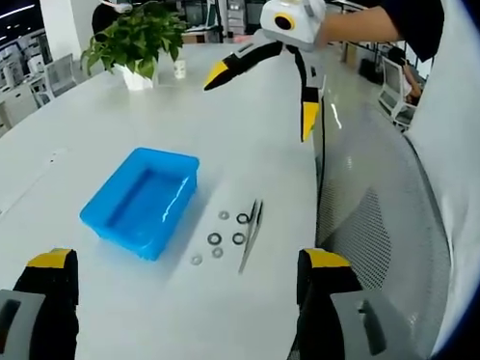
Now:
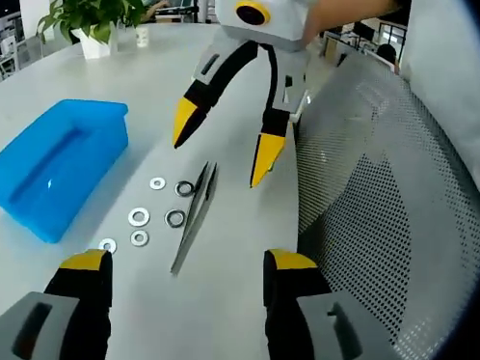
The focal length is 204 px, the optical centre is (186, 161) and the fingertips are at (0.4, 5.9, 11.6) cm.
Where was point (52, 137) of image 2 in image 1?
[132, 177]
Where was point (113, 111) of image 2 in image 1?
[186, 163]
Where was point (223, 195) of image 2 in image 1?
[268, 221]
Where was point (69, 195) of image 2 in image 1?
[165, 227]
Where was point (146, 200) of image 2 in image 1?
[217, 227]
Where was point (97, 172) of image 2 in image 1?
[180, 209]
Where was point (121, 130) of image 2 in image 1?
[194, 177]
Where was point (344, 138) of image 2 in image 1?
[358, 166]
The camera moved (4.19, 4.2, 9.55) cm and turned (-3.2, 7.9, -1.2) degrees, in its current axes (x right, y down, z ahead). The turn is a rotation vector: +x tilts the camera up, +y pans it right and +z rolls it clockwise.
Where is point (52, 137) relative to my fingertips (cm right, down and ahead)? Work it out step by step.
Same point in image 1: (132, 177)
Lens distortion: too large to triangulate
Depth ≈ 23.6 cm
Right of the camera ≈ -18.4 cm
Down from the camera ≈ -3.3 cm
From the fingertips = (right, down, depth) - fingertips = (-18.4, -3.3, 23.6) - (0.4, 5.9, 11.6) = (-18.8, -9.2, 12.0) cm
Would closing now pinch that exact spot? no
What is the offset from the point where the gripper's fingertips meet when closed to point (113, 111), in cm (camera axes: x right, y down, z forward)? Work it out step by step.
Same point in image 1: (186, 163)
Lens distortion: too large to triangulate
Depth ≈ 22.5 cm
Right of the camera ≈ -8.6 cm
Down from the camera ≈ -5.9 cm
From the fingertips = (right, down, depth) - fingertips = (-8.6, -5.9, 22.5) - (0.4, 5.9, 11.6) = (-9.0, -11.8, 10.9) cm
Would closing now pinch that exact spot? no
